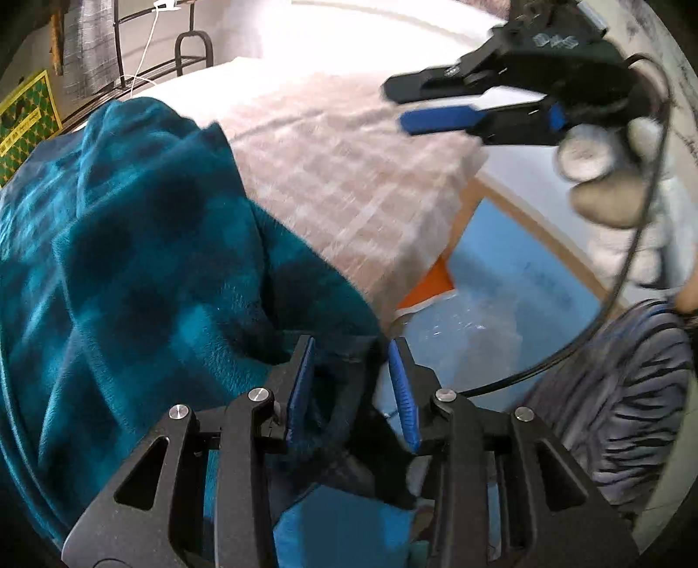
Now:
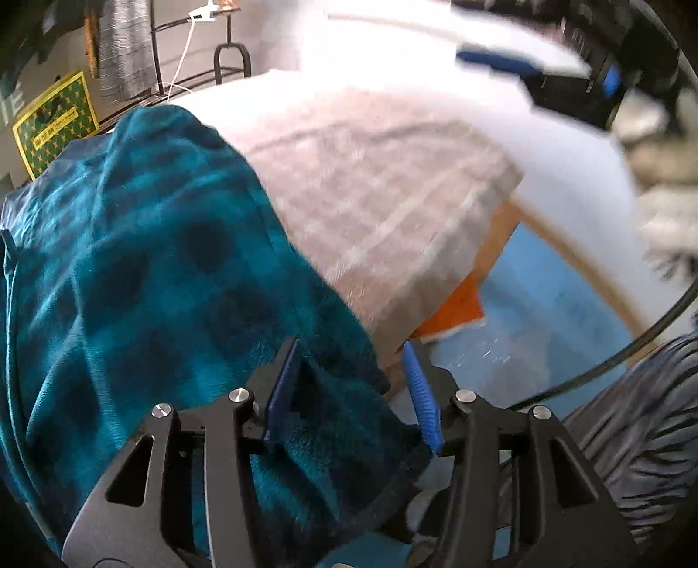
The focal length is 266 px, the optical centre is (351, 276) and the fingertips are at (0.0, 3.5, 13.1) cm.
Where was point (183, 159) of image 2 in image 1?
[166, 151]
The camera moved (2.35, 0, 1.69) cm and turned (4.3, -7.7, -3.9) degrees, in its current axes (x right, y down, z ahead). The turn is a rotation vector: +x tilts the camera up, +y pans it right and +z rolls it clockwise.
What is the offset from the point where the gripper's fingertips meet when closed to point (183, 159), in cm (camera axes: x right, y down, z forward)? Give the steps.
Same point in image 1: (166, 151)
Lens distortion: too large to triangulate
Depth ~ 19.9 cm
Right of the camera ~ -16.0 cm
Down from the camera ~ -11.2 cm
From the fingertips = (right, down, depth) - fingertips = (-16.0, -11.2, 19.9) - (0.0, 3.5, 13.1) = (-16.0, -14.7, 6.8) cm
Is that point where the fingertips would close? no
